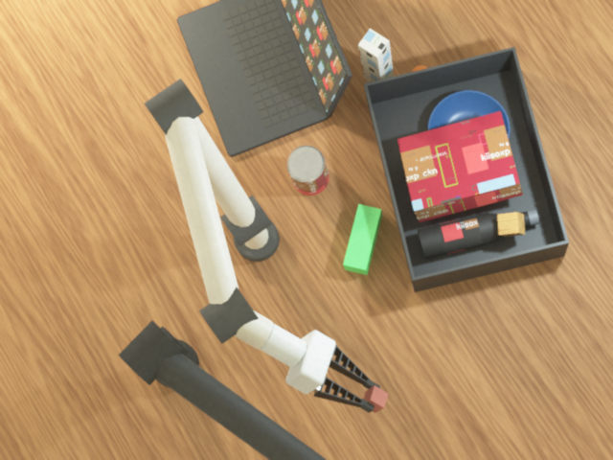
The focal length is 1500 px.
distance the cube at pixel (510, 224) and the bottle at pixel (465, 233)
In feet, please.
about 0.3 ft

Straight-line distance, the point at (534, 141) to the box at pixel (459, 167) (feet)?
about 0.5 ft

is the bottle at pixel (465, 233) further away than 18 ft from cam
no

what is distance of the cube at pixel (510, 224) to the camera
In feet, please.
about 9.3 ft

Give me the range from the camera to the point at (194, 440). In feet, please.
about 9.5 ft

